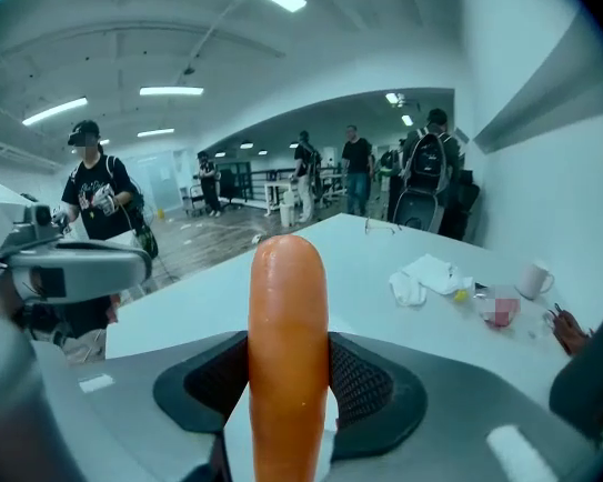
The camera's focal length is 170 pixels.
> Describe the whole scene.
A gripper holds a long orange object upright over a white table, with a mug, a crumpled white cloth and a few other items off to the right. Behind the table is a large room with bright ceiling lights, where several people are standing, some wearing backpacks. Another person in a cap and dark T-shirt stands at the left.
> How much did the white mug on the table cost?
Can't tell from the photo.
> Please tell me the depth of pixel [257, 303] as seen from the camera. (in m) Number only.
0.087
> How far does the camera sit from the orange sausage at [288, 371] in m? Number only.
0.073
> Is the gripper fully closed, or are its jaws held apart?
Its jaws are held apart by the object gripped between them.
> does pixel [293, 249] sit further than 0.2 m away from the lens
No
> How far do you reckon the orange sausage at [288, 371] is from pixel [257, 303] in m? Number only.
0.040
